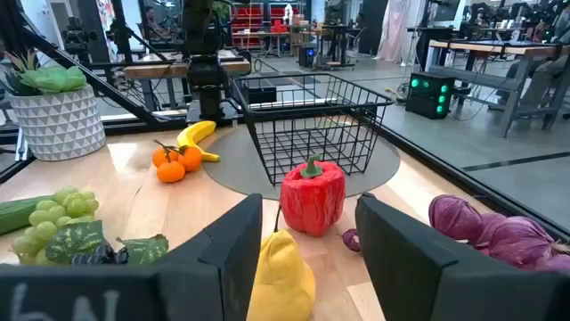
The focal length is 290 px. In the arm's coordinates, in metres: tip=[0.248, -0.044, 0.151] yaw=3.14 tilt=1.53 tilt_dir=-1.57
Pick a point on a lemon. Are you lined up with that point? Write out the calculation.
Lemon: at (280, 276)
Where the gripper would land, going straight down: below the picture
Gap right in the picture ≈ -0.017 m
Gap up in the picture ≈ 0.070 m
Picture right, in the arm's axes = (cos(yaw), sin(yaw)) = (cos(3.14), sin(3.14)) = (-1.000, 0.002)
Picture up, in the arm's axes = (-sin(yaw), cos(yaw)) = (-0.002, -1.000)
Move = gap right × picture right + gap up × picture up = -0.017 × (-1.000, 0.002) + 0.070 × (-0.002, -1.000) = (0.017, -0.070) m
Target = tip + move = (0.248, -0.044) + (0.017, -0.070) = (0.265, -0.114) m
Distance to move = √(0.017² + (-0.070)²) = 0.072 m
Lined up (within 0.02 m)? 0.072 ≥ 0.02, so no
